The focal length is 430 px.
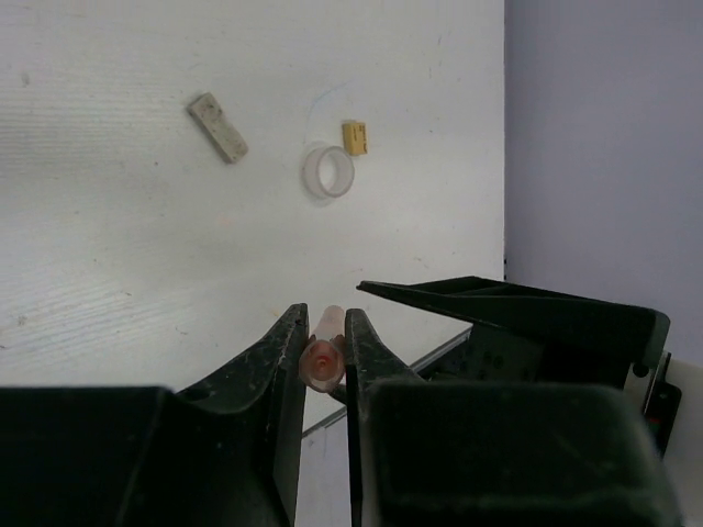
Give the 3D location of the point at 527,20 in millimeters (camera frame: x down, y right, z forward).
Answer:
(-378, 282, 651)

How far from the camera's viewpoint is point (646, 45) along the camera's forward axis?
0.560 meters

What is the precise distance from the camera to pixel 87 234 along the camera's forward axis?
29.7cm

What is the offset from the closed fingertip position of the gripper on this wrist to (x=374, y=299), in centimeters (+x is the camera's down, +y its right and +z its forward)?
(2.1, 4.2, 36.5)

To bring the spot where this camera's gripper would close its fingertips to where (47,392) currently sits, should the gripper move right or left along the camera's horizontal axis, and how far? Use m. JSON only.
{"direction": "left", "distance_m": 0.018}

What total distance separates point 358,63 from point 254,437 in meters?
0.453

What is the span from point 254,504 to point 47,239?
285 millimetres

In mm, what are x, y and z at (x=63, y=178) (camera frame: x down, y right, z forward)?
(-59, -185, 282)

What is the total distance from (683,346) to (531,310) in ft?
2.035

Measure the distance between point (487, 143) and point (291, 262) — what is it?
1.266 feet

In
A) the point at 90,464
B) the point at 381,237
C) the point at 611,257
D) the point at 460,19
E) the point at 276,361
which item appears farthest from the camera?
the point at 611,257

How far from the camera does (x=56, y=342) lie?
0.293m

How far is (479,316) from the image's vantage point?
18.8 centimetres

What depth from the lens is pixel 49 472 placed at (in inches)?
1.19

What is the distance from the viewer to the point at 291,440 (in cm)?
9.6

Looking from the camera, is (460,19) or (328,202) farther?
(460,19)

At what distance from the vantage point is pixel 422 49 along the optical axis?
1.672 ft

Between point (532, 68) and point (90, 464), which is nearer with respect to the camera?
point (90, 464)

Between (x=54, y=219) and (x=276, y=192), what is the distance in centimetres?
17.8

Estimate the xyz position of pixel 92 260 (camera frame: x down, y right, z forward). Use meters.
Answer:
(-0.005, -0.177, 0.302)

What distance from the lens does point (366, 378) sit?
0.275 ft

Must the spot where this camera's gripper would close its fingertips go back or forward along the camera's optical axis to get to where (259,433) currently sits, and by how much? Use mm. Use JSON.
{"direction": "back", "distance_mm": 89}

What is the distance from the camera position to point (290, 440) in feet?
0.308

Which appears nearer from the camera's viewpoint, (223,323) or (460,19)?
(223,323)

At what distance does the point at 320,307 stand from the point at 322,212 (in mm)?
101

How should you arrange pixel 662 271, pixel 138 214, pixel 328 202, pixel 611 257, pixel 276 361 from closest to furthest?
pixel 276 361, pixel 138 214, pixel 328 202, pixel 662 271, pixel 611 257

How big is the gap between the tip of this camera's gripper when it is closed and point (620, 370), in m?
0.124
